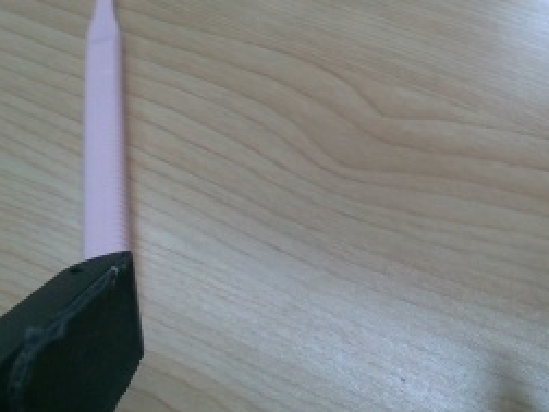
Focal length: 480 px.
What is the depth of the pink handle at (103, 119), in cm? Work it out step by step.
Physical size ≈ 1.3 cm
Edge pixels: (83, 119), (125, 119)
Size in pixels = 125 - 83 = 42 px
Distance from the camera = focal length × physical size / size in pixels = 480 × 1.3 / 42 = 14.9 cm
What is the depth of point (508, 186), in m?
0.14
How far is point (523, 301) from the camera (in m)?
0.12
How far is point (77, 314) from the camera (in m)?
0.07
